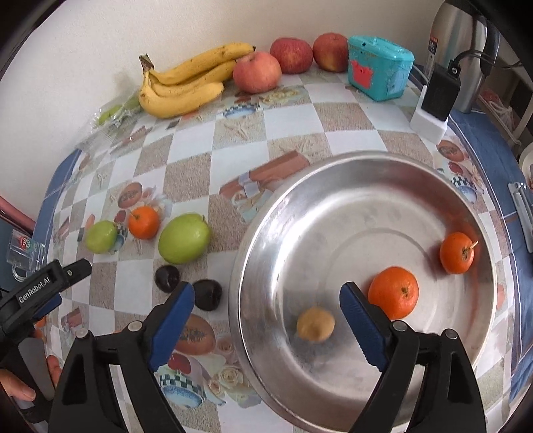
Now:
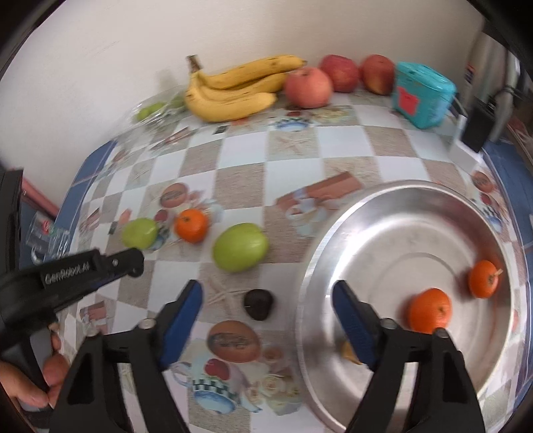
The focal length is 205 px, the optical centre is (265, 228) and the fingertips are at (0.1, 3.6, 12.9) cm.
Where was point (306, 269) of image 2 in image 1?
[245, 255]
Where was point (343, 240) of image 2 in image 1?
[286, 221]
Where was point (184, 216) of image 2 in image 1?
[134, 214]
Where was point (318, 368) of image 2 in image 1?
[268, 360]
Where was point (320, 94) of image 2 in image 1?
[268, 76]
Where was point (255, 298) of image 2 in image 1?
[204, 289]
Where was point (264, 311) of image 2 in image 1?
[213, 301]
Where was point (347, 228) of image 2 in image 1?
[289, 209]
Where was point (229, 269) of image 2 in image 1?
[175, 262]
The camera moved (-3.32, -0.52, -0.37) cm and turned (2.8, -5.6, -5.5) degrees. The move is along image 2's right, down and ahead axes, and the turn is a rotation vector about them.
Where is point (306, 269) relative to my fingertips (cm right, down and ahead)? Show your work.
In image 1: (245, 255)
Lens distortion: small
Corrected for the turn = (245, 255) rotated by (-2.8, 5.6, 5.5) degrees = (262, 264)
Disparity in x = 262 - 306 = -44 px
Pixels from centre = 262 - 265 = -3 px
Depth = (focal length × move right - pixels from centre × move ahead) / disparity = (205 × (-3.32) - (-3) × (-0.37)) / (-44) = (-680.6 - 1.11) / (-44) = -681.71 / (-44) = 15.5 cm
Right of the camera = (x - centre x) × depth / focal length = (306 - 265) × 15.5 / 205 = 3.1 cm
Down from the camera = (y - centre y) × depth / focal length = (269 - 228) × 15.5 / 205 = 3.1 cm
From the fingertips = (right, down, depth) - fingertips = (3.1, 3.1, 15.5) - (0.1, 3.6, 12.9) = (3.0, -0.5, 2.6) cm
Is that point where the fingertips would close? no
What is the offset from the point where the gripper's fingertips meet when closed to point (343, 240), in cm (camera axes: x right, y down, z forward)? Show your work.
In image 1: (286, 221)
Lens distortion: too large to triangulate
Depth by eye ≈ 16.2 cm
Right of the camera ≈ 6.5 cm
Down from the camera ≈ 1.0 cm
From the fingertips = (right, down, depth) - fingertips = (6.5, 1.0, 16.2) - (0.1, 3.6, 12.9) = (6.4, -2.6, 3.3) cm
Is that point where the fingertips would close? no
